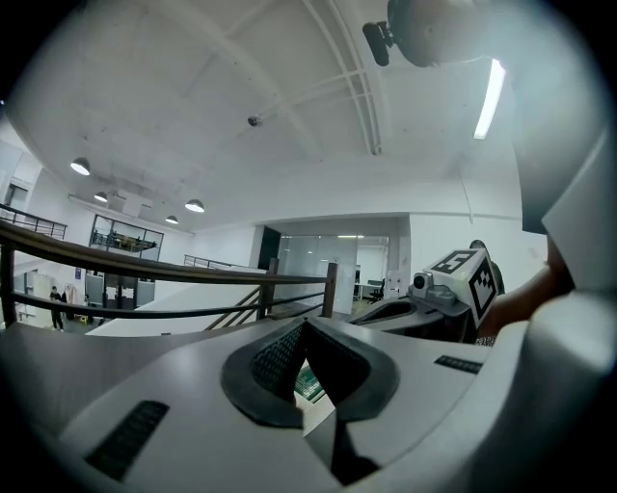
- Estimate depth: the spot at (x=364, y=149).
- 101.2 inches.
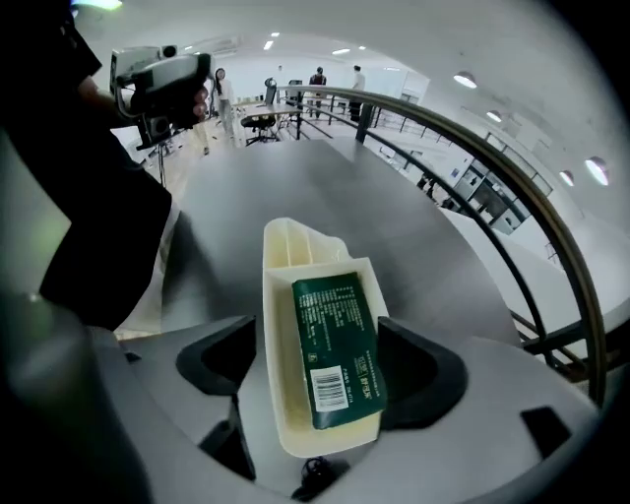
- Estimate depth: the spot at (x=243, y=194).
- 15.9 inches.
